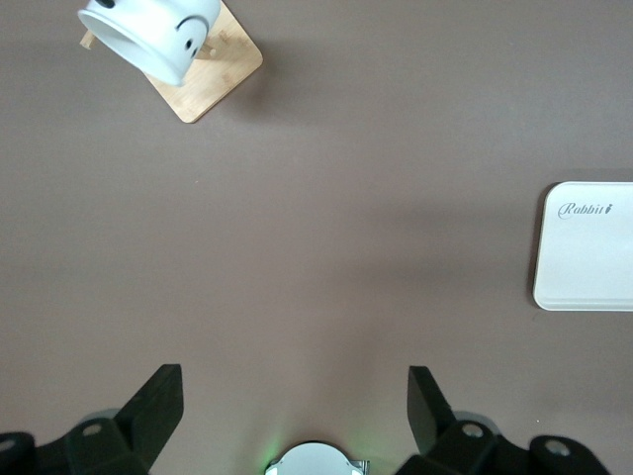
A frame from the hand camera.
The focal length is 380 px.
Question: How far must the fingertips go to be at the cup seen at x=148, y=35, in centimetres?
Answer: 30.6 cm

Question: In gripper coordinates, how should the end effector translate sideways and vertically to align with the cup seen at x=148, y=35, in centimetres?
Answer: left 13.1 cm, up 21.9 cm

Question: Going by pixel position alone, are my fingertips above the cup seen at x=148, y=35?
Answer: no

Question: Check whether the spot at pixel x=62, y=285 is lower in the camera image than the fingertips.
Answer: no

